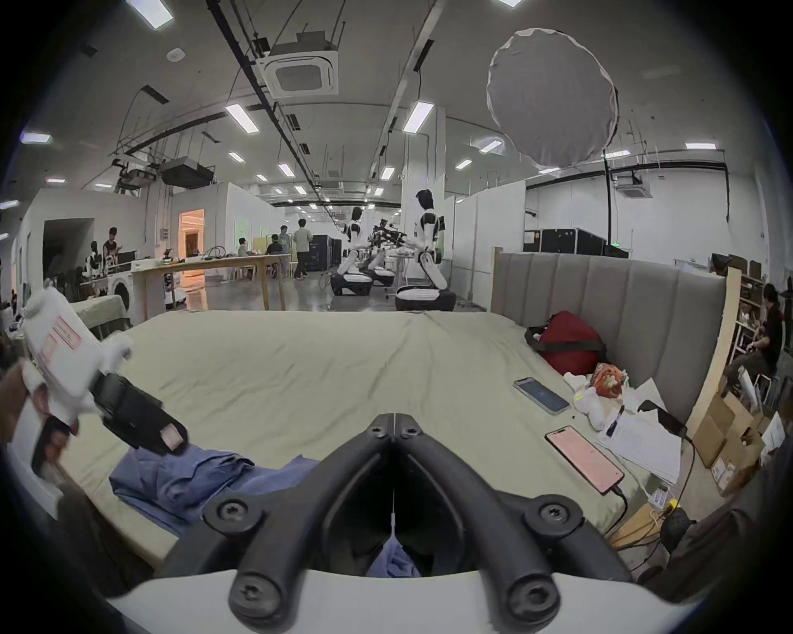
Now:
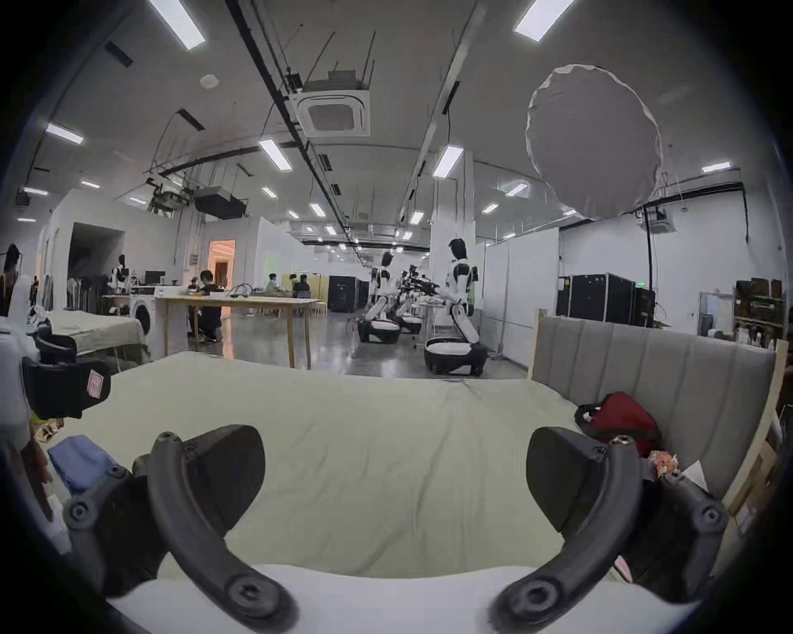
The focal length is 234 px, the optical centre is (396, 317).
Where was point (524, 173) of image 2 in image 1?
[498, 131]
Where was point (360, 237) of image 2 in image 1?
[331, 195]
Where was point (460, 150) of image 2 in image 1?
[430, 106]
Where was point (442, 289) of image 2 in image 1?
[409, 238]
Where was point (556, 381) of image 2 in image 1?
[511, 310]
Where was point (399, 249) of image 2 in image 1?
[371, 206]
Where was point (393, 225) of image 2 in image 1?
[364, 181]
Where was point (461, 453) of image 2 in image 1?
[413, 357]
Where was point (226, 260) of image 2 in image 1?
[196, 230]
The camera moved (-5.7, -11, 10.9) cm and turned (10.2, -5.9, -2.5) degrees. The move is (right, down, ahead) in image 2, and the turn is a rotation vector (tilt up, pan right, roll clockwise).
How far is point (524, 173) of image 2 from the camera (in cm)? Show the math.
Match in image 1: (498, 131)
Lens distortion: too large to triangulate
Depth ≈ 565.9 cm
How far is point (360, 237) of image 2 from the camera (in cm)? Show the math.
Match in image 1: (331, 195)
Lens distortion: too large to triangulate
Depth ≈ 798.7 cm
